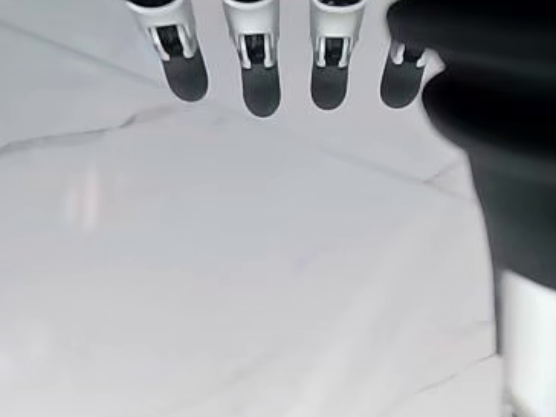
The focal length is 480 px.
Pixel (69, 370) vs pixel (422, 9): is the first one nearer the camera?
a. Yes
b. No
b
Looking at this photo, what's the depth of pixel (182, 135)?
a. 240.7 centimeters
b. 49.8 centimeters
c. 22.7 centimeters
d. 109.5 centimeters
b
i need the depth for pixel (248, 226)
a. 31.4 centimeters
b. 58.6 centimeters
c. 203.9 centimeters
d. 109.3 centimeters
b
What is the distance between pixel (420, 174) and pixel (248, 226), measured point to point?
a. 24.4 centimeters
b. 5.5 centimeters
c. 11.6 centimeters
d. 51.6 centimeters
a
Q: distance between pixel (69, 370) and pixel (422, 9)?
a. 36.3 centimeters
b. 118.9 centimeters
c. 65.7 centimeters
c
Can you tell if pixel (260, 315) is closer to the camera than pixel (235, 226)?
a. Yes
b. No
b
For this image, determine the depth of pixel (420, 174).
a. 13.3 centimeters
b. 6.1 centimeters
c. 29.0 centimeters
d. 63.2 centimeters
d
